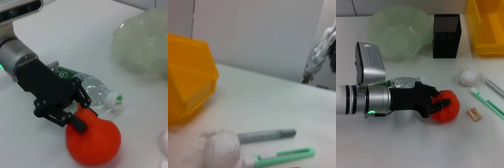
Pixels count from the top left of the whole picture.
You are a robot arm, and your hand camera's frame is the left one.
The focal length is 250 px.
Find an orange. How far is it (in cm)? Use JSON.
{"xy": [94, 142], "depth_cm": 32.8}
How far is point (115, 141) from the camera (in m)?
0.33
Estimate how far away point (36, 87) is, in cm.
36.4
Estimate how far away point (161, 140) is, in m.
0.37
